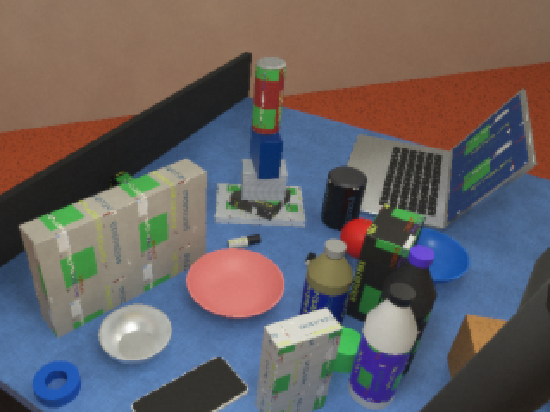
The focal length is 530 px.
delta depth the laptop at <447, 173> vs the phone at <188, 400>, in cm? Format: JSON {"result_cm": 55}
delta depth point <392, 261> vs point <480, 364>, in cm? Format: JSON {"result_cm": 37}
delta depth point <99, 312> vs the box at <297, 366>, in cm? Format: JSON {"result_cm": 17}
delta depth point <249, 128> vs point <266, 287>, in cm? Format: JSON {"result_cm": 49}
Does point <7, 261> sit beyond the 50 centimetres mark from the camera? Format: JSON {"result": true}
